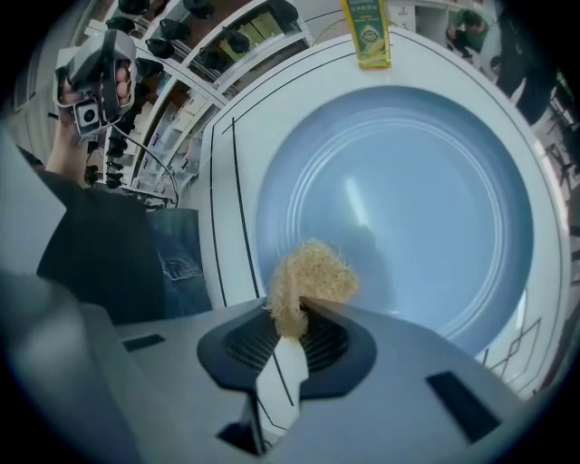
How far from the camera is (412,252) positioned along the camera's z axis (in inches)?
3.50

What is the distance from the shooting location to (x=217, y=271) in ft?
0.689

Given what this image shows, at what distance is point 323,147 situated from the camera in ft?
0.411

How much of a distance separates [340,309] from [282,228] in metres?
0.093

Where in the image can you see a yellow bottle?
(366, 35)

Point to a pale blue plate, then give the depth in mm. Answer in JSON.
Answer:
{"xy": [409, 209], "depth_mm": 92}

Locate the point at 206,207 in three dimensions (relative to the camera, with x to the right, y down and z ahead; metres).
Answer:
(-0.163, -0.042, 0.247)

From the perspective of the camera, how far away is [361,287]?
11.9cm

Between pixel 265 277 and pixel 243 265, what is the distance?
0.195 ft

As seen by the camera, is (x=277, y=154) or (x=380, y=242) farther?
(x=277, y=154)

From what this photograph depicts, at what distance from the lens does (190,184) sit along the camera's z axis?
6.787ft

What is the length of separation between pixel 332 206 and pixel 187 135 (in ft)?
7.079

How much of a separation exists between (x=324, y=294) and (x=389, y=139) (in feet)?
0.518

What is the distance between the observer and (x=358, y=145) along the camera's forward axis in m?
0.114

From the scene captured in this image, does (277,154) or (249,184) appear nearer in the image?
(277,154)

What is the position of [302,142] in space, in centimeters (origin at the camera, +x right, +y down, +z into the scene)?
(1.4, -8.6, 12.4)

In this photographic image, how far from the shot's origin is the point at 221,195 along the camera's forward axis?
0.224 m

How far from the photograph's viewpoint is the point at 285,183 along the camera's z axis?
0.137m

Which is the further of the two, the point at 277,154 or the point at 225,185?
the point at 225,185
